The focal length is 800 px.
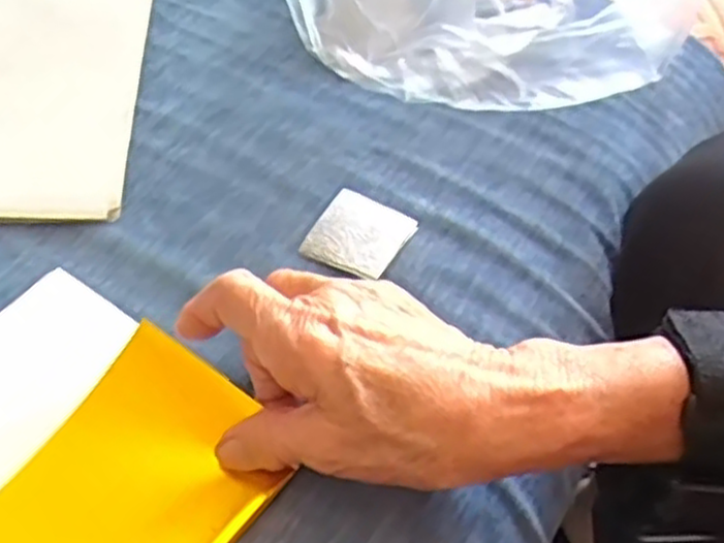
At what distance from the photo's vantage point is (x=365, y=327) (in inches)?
11.09

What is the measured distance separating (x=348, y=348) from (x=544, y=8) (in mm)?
294

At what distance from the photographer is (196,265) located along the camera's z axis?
38.1 centimetres

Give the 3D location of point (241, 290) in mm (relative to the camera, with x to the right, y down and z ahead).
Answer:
(-44, 7, 293)

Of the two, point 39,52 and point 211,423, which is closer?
point 211,423

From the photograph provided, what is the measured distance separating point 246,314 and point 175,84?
217mm

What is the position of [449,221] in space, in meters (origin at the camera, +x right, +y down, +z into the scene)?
(0.043, -0.024, 0.395)

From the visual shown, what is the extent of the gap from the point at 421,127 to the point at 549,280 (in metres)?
0.113

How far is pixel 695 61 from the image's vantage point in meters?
0.501

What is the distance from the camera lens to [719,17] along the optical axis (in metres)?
0.543

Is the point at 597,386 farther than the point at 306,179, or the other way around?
the point at 306,179

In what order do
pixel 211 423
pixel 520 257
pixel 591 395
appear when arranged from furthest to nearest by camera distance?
pixel 520 257 → pixel 211 423 → pixel 591 395

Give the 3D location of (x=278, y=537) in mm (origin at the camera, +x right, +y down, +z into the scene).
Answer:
(-32, 102, 300)

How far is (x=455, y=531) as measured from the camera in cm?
31.3

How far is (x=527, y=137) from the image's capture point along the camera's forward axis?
0.432 metres

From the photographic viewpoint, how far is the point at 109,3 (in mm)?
496

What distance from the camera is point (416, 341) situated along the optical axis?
28.6 centimetres

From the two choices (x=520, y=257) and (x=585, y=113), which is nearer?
(x=520, y=257)

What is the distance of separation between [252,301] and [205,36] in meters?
0.253

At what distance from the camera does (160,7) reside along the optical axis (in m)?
0.496

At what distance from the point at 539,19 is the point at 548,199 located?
131 millimetres

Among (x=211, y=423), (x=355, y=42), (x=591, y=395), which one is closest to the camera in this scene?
(x=591, y=395)

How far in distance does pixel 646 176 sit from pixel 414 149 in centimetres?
12.6
